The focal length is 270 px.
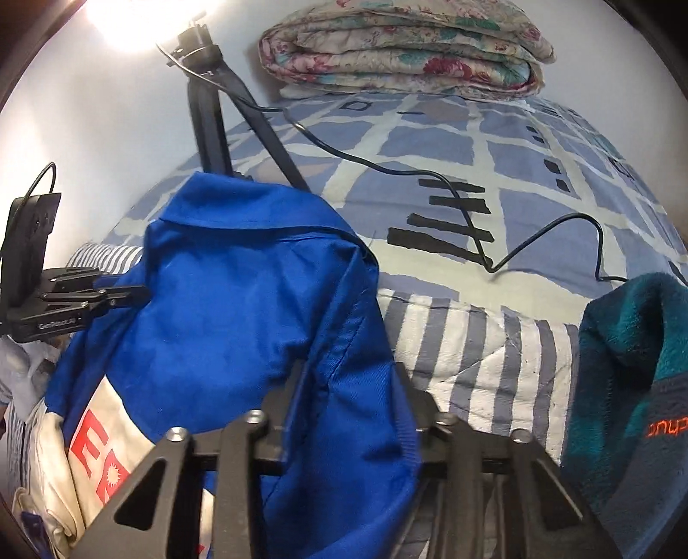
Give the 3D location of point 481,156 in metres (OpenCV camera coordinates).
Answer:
(0.168, -0.172, 0.266)

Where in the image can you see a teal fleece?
[635,366]

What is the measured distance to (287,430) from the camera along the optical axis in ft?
0.23

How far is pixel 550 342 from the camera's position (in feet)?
0.39

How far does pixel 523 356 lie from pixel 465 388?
0.129 ft

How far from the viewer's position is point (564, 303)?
0.13 meters

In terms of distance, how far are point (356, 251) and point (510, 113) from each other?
0.59 metres

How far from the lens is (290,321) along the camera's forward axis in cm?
12.6

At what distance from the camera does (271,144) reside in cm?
20.2

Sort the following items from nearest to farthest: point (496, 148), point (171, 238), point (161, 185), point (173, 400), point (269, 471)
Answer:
point (269, 471) → point (173, 400) → point (171, 238) → point (496, 148) → point (161, 185)

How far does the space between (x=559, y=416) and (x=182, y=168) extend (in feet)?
2.10

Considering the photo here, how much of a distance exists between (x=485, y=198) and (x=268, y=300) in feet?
0.69

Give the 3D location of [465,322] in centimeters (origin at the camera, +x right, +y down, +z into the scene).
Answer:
(6.7, 1.6, 13.8)

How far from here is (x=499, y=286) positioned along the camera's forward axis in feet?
0.50

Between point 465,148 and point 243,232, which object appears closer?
point 243,232

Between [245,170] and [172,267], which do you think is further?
[245,170]

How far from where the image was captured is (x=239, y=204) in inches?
6.12

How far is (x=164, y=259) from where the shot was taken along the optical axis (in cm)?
17.8
